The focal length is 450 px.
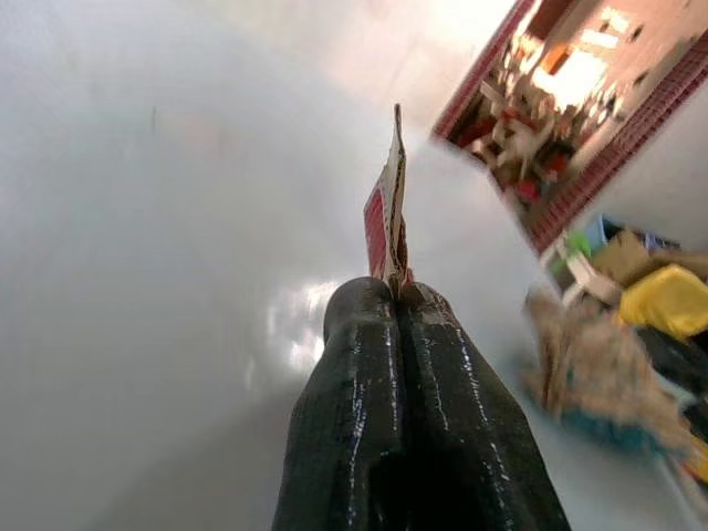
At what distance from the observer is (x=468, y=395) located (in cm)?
6.3

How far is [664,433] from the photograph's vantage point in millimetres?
269

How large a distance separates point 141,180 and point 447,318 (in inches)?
7.84

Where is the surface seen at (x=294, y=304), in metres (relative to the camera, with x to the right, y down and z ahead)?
(-0.030, 0.019, 0.214)

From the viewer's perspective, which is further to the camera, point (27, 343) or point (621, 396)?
point (621, 396)

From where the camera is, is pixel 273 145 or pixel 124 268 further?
pixel 273 145

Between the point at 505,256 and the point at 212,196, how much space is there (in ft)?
0.971

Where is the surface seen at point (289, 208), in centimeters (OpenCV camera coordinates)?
(-4.3, -3.6, 28.3)

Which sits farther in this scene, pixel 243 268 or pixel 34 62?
pixel 34 62

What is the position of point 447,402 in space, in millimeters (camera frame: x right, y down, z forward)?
(12, 19, 62)

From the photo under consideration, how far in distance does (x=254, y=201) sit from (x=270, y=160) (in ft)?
0.218

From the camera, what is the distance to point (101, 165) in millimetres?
217

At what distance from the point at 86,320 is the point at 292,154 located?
232 millimetres

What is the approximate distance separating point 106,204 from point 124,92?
12.9cm

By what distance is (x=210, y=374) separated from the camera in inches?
6.28

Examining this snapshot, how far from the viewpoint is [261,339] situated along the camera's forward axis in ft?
0.609

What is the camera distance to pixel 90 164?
0.701ft

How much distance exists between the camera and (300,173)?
1.096 feet

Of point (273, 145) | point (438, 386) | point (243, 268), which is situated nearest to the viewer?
point (438, 386)

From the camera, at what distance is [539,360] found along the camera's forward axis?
30.8 cm

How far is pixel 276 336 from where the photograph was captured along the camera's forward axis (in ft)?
0.627

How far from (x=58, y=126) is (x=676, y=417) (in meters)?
0.397

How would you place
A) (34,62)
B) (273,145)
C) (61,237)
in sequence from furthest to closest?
1. (273,145)
2. (34,62)
3. (61,237)
